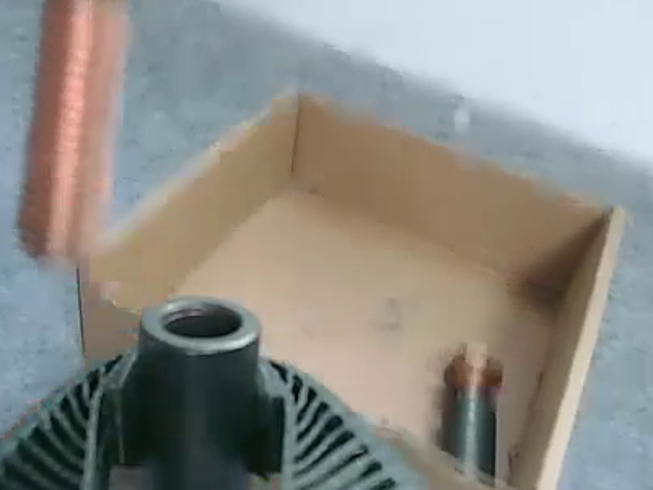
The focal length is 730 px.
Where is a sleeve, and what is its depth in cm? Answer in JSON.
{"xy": [196, 409], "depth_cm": 10.6}
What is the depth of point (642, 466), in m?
0.262
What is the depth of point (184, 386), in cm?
10.5
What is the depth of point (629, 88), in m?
0.421
